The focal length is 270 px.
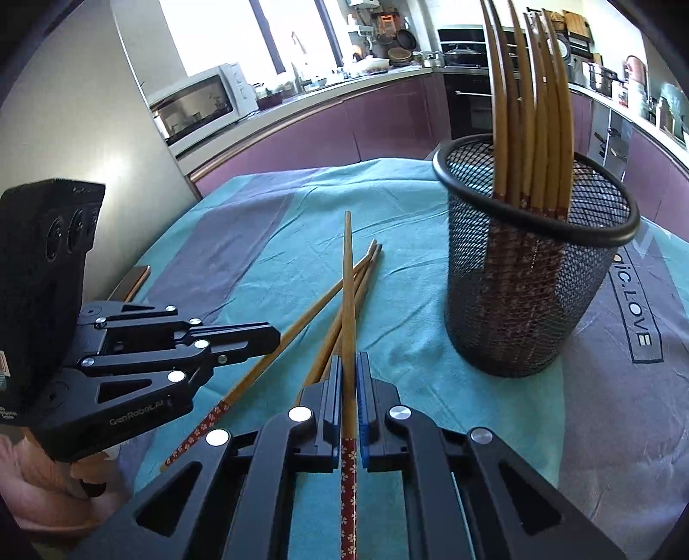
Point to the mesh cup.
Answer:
(529, 279)

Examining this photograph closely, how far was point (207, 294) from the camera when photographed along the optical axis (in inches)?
8.43

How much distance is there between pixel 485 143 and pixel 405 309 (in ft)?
0.341

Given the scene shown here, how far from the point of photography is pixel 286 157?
0.712 metres

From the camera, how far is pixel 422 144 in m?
1.652

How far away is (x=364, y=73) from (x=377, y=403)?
2113mm

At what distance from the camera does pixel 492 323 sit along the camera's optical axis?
0.102 meters

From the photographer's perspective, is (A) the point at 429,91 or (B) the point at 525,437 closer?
(B) the point at 525,437

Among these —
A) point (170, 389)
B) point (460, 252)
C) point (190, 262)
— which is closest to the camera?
point (170, 389)

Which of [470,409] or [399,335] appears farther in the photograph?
[399,335]

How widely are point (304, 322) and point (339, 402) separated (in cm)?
8.2

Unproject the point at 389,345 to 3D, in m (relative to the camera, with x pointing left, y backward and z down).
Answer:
(-0.024, -0.143, 0.026)

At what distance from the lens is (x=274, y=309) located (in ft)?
0.591

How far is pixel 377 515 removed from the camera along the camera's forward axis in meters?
0.088

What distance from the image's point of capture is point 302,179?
30.9 centimetres

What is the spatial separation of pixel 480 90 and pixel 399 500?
7.891 feet

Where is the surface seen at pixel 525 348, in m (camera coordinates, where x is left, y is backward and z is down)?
(-0.082, -0.099, 0.023)

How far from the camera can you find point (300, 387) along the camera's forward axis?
13.8 centimetres
